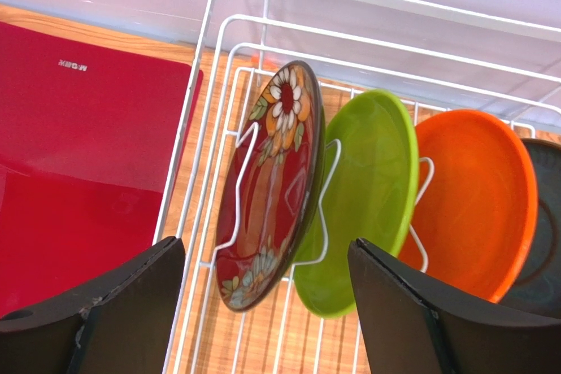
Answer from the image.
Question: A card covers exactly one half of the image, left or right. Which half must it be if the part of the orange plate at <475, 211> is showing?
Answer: left

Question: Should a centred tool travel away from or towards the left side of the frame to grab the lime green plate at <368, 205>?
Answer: away from

